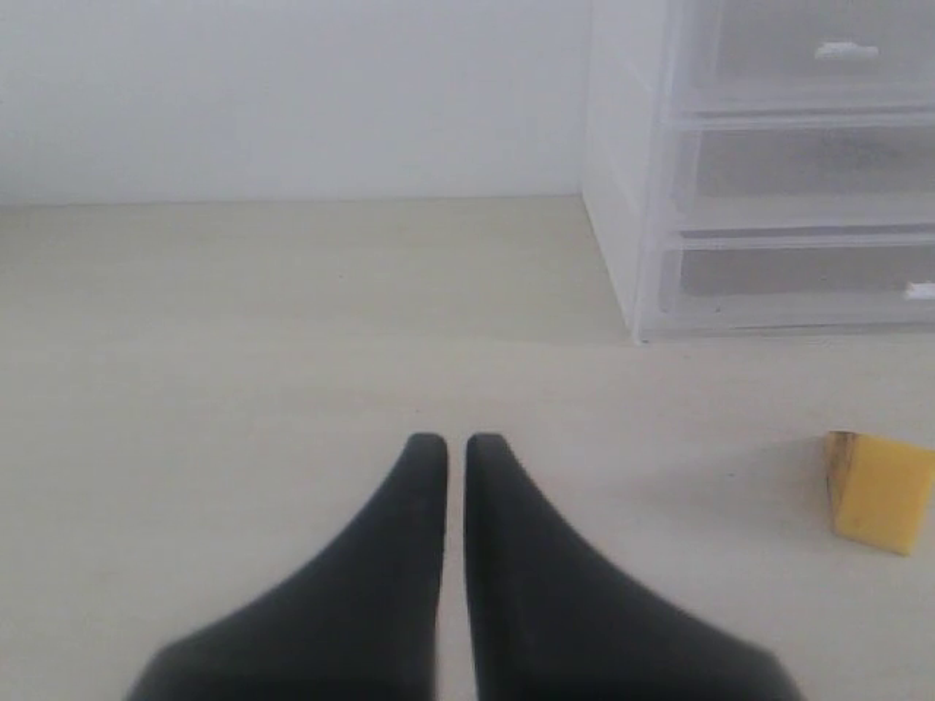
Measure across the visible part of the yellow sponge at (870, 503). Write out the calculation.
Physical size ≈ 5.0 cm
Edges: (862, 542), (885, 438)
Size in the image = sqrt((885 - 862)^2 + (542 - 438)^2) = 107 px
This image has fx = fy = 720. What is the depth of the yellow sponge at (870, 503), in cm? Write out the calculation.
Depth = focal length * physical size / size in the image = 720 * 5.0 / 107 = 33.6 cm
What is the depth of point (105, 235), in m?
0.65
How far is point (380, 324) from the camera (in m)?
0.51
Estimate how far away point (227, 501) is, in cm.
37.0
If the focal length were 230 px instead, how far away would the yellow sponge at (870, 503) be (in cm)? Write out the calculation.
Depth = focal length * physical size / size in the image = 230 * 5.0 / 107 = 10.7 cm
